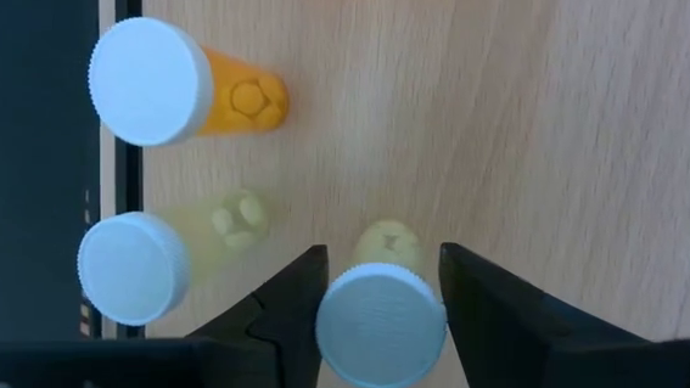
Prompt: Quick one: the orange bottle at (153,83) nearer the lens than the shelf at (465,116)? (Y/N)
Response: Y

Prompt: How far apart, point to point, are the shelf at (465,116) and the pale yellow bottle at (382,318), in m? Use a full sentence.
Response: As the crow flies, the shelf at (465,116) to the pale yellow bottle at (382,318) is 0.078 metres.

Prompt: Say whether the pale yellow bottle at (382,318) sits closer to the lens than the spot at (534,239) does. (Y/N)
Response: Y

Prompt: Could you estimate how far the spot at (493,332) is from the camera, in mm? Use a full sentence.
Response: From the lens, the spot at (493,332) is about 74 millimetres away.

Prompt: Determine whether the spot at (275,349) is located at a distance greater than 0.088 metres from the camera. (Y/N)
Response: N

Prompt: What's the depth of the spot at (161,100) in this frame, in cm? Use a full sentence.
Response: The z-distance from the camera to the spot at (161,100) is 7.9 centimetres.

